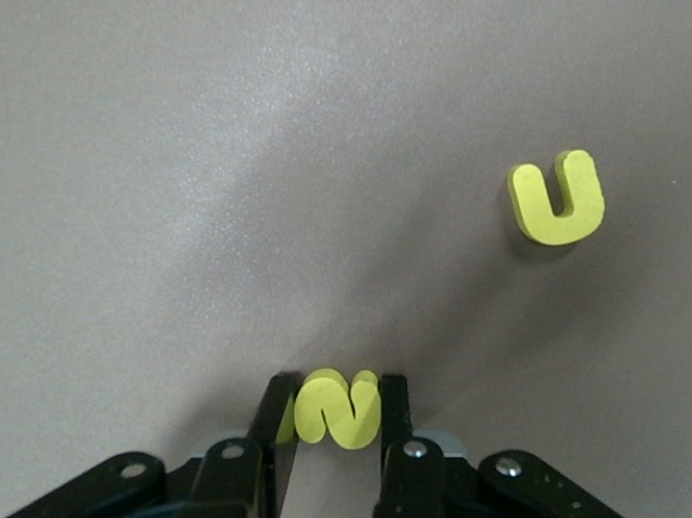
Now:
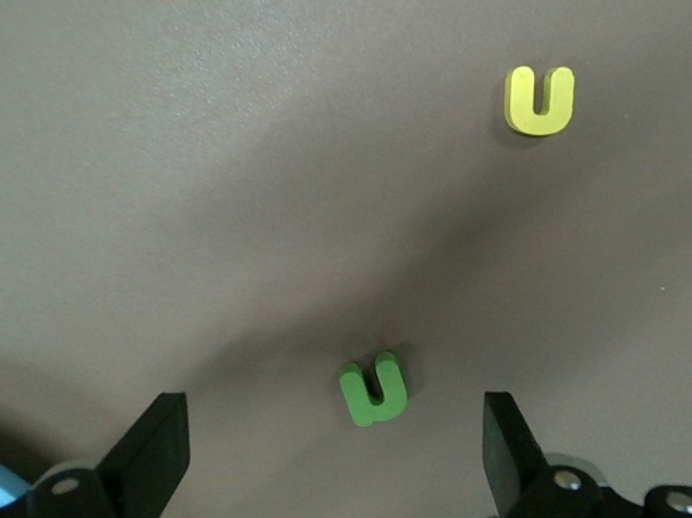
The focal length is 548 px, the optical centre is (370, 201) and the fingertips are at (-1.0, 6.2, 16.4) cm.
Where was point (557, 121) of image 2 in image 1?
[588, 219]
